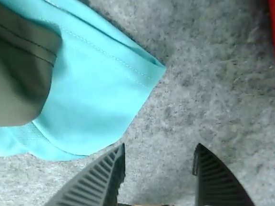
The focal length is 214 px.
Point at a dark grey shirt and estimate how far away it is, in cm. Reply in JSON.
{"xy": [19, 76], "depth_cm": 12.0}
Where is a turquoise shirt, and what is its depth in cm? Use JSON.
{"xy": [88, 91], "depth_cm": 15.5}
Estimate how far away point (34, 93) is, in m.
0.125
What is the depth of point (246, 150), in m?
0.207
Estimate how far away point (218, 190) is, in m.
0.090
